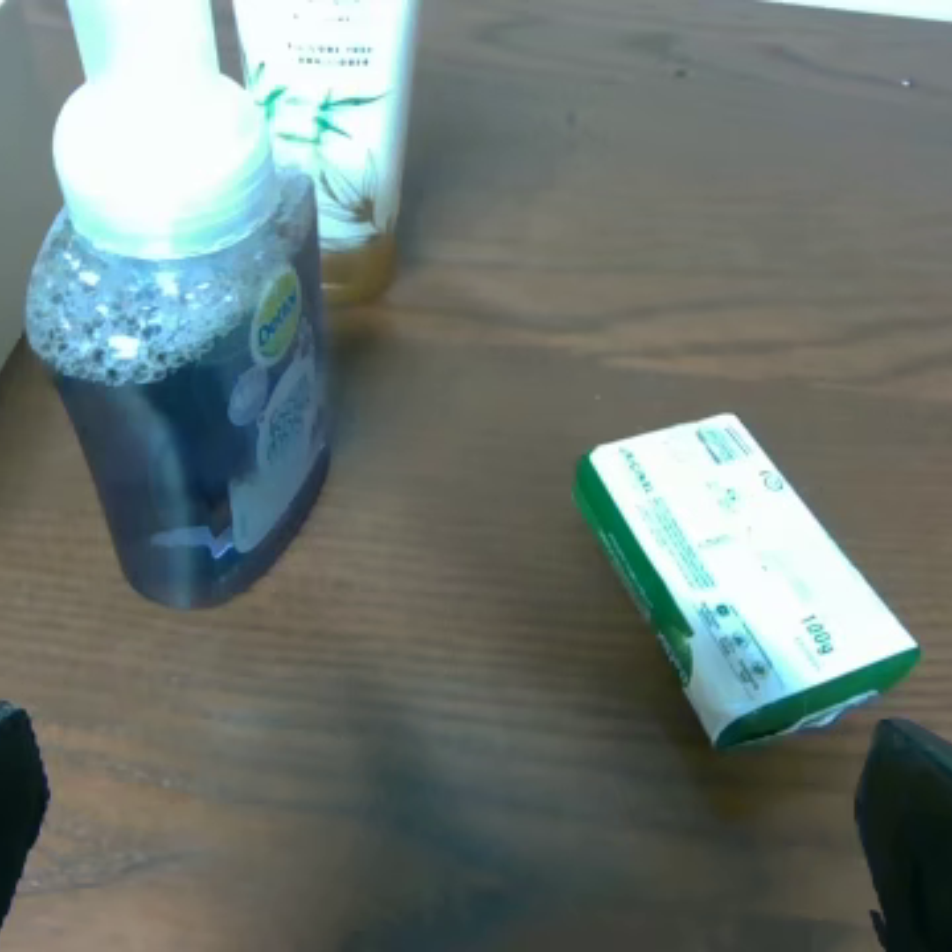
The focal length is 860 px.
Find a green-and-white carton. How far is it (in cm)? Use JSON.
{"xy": [789, 643], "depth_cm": 21.4}
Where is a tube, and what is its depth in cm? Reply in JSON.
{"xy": [329, 48], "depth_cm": 25.1}
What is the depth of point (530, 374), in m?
0.307
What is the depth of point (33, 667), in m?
0.225
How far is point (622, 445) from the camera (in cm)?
25.3
